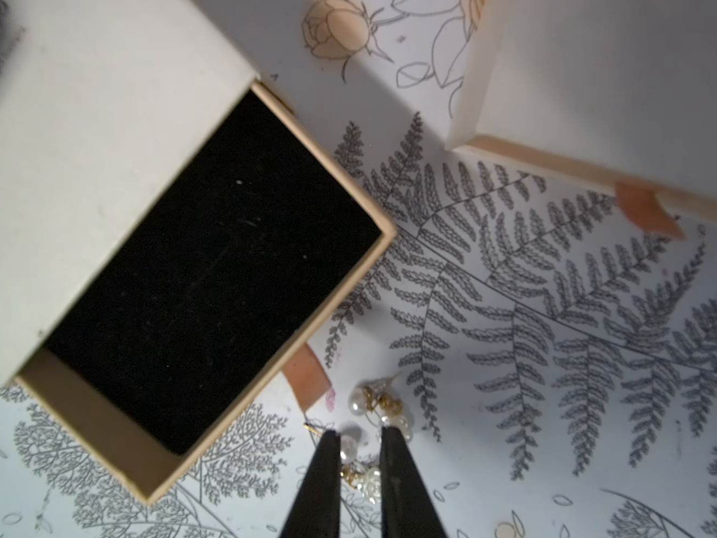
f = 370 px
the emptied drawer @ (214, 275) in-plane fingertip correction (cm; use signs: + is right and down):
(-3.8, -3.7)
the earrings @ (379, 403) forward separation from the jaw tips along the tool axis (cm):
2.2
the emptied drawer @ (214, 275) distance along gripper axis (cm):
2.0
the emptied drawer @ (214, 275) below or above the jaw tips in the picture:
above
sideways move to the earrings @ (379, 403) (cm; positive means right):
0.7
